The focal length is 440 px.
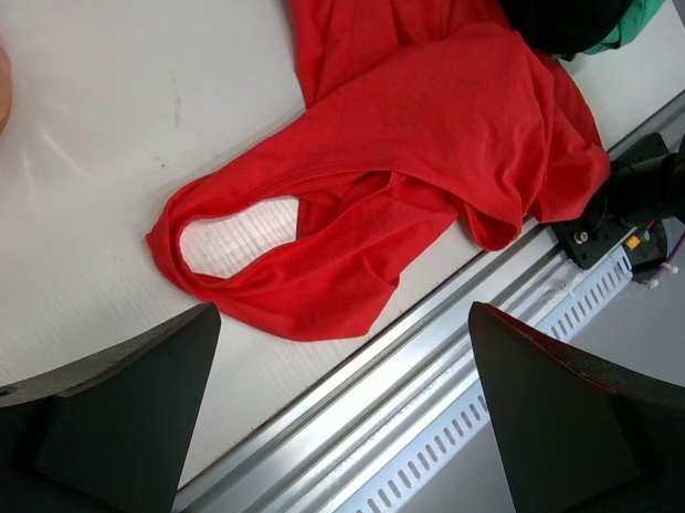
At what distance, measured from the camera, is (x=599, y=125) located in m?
0.48

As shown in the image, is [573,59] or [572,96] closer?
[572,96]

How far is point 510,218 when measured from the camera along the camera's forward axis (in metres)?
0.39

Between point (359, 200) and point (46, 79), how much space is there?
23.4 centimetres

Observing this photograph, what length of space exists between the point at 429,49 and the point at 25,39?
0.29 meters

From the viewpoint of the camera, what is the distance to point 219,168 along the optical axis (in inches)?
13.12

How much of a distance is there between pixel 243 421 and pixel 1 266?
19.3cm

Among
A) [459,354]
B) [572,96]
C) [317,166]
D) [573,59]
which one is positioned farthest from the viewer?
[573,59]

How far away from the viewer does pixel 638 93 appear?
0.50 meters

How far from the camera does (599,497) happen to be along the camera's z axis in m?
0.07

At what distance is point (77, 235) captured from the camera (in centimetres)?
29.7

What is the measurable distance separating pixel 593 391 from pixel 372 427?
304 millimetres

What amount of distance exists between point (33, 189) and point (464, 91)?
0.33 metres

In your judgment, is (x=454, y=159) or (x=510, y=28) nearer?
(x=454, y=159)

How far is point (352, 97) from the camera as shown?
1.135 ft

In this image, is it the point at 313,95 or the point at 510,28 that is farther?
the point at 510,28

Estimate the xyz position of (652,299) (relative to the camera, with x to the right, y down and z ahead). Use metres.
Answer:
(0.349, 0.048, 0.478)

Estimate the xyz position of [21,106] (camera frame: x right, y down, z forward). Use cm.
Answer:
(-21.6, -10.1, 29.2)

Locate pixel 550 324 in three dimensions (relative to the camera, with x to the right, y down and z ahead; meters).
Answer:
(0.208, 0.068, 0.426)

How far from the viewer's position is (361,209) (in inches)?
13.57

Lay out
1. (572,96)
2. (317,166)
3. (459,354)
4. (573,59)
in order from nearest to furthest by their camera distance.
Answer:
(317,166)
(459,354)
(572,96)
(573,59)

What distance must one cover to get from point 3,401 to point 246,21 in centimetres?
35.4

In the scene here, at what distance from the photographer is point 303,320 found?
333mm
